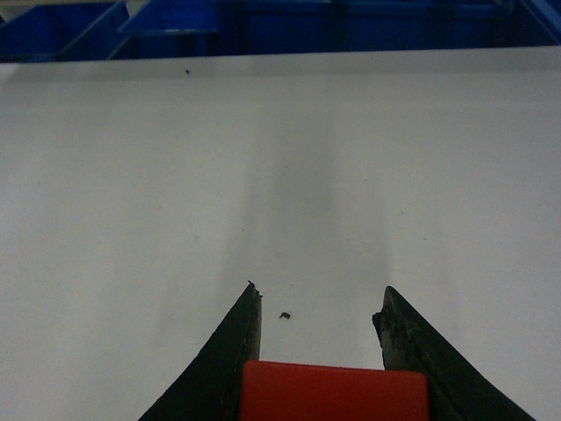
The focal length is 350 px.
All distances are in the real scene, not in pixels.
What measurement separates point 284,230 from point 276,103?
0.140 meters

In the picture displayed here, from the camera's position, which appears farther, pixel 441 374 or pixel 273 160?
pixel 273 160

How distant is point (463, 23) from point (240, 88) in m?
0.432

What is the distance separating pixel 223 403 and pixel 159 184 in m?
0.253

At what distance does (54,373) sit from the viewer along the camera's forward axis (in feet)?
0.696

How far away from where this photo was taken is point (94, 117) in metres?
0.342

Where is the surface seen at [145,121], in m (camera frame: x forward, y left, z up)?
(0.332, 0.135, 0.092)

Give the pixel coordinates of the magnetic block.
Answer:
(333, 391)

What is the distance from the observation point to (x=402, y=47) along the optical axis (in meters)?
0.593

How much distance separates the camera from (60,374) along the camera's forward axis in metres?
0.211

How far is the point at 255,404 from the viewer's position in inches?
2.53

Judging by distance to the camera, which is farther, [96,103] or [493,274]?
[96,103]

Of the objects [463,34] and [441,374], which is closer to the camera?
[441,374]

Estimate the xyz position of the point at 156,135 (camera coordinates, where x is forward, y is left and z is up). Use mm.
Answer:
(320, 121, 76)

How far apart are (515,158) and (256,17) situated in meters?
0.481

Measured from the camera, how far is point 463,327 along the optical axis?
0.208 meters

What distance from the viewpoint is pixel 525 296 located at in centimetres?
21.6

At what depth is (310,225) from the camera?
0.254 meters
